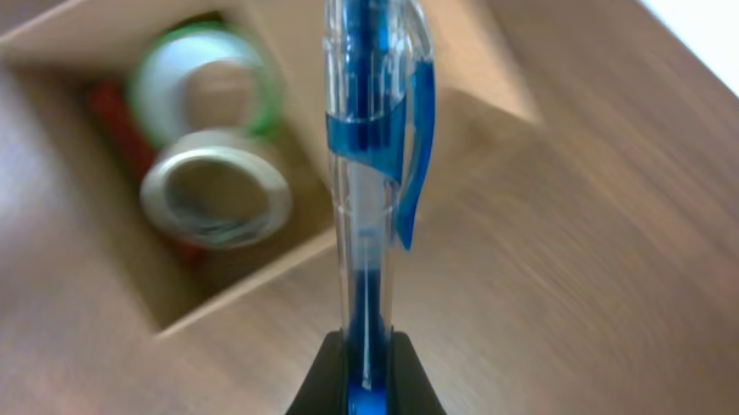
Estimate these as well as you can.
camera to the surface at (738, 151) distance pls
0.349 meters
What distance is the surface at (606, 173) from the camera at?
0.343 meters
If I drew a straight line from the surface at (721, 284) to the surface at (630, 291), how long would it be?
0.085 meters
